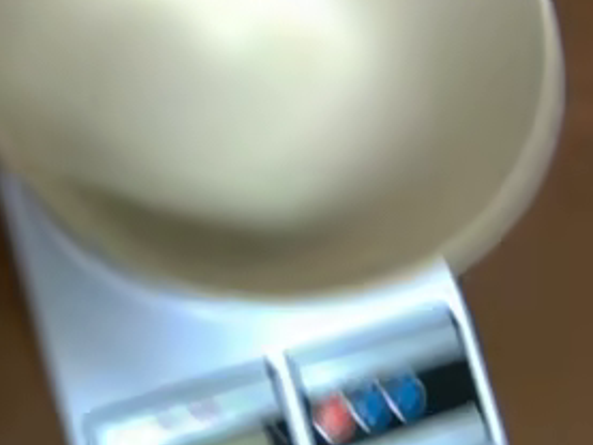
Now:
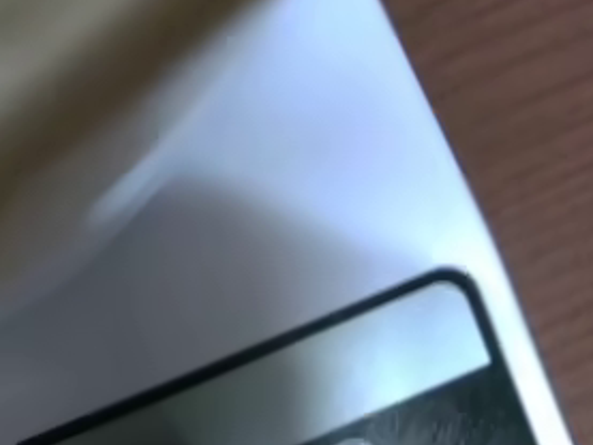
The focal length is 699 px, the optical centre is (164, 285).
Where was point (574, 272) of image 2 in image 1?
[493, 333]
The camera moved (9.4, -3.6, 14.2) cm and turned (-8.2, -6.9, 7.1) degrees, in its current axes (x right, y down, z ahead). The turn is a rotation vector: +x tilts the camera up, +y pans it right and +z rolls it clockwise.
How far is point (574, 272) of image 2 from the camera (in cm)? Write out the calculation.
Same point in image 1: (493, 333)
Lens distortion: small
Corrected for the turn = (493, 333) rotated by (8.2, 6.9, -7.1) degrees = (602, 183)
Shift in y = 183 - 272 = -89 px
Pixels from centre = 183 - 285 = -102 px
Depth = (focal length · move down - pixels from centre · move ahead) / shift = (699 · (-3.6) - (-102) · 14.2) / (-89) = (-2516.4 - (-1448.4)) / (-89) = -1068 / (-89) = 12.0 cm
